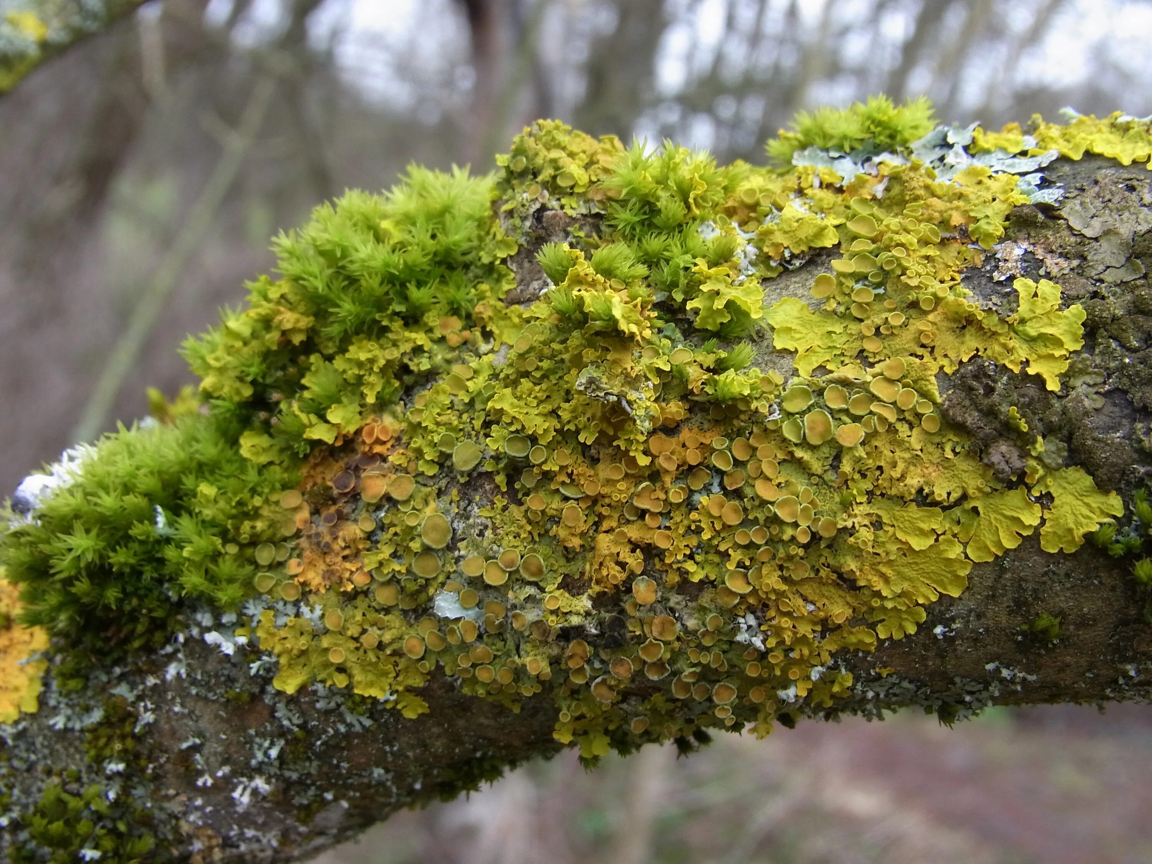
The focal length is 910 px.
1. To pick up the thin branch at (173, 264), how wide is it across? Tell me briefly.
Around 1.1 centimetres across.
2. the depth at the thin branch at (173, 264)? Tell me briefly.
44.5 centimetres from the camera.
